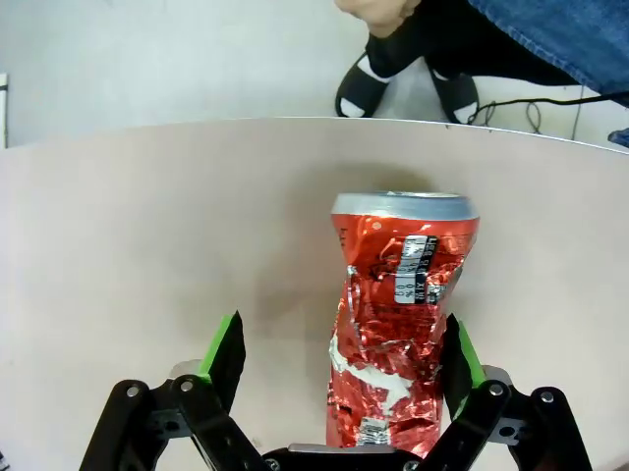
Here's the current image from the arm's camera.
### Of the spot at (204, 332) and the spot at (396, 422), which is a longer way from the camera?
the spot at (204, 332)

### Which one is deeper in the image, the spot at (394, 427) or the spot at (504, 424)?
the spot at (394, 427)

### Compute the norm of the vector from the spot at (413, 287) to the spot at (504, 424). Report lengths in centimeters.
~5.4 cm

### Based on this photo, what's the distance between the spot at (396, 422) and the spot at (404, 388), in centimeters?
~1.7 cm

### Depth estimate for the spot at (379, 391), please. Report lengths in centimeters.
~11.9 cm

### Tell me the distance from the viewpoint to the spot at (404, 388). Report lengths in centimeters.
~11.8 cm

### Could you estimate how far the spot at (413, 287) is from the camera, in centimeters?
~11.2 cm

